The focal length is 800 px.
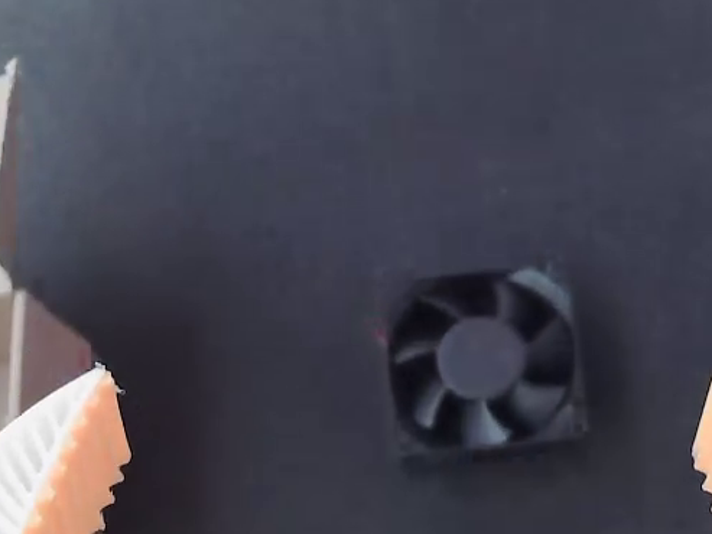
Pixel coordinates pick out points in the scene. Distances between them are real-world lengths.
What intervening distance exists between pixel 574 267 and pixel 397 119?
0.143 metres

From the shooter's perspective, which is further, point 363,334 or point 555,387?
point 363,334

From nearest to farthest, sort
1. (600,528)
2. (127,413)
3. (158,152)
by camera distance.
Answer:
(600,528) < (127,413) < (158,152)

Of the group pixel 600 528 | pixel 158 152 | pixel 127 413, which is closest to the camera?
pixel 600 528

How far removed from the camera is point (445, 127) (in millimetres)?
472

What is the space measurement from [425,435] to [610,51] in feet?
0.935

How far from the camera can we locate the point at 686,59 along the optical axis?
474mm

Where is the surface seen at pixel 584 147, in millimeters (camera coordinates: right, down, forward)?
(134, -71, 453)

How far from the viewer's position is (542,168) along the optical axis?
1.479 ft

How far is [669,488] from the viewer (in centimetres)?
35.8

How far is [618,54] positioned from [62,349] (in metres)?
0.385

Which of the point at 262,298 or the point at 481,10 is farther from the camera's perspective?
the point at 481,10

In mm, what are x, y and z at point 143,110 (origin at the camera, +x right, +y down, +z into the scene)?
(-145, -106, 513)

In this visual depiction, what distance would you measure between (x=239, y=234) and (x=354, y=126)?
97 millimetres

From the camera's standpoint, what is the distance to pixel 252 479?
0.395 m

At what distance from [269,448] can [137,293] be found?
125mm

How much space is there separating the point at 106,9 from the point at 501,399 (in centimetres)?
42.9

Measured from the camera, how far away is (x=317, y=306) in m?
0.432

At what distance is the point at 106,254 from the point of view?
46.7 centimetres

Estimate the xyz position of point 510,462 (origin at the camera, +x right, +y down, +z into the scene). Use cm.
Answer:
(7.6, 9.7, 38.0)

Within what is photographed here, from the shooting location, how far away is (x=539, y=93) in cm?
47.5

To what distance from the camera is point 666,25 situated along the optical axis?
489 millimetres

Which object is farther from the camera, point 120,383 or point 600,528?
point 120,383
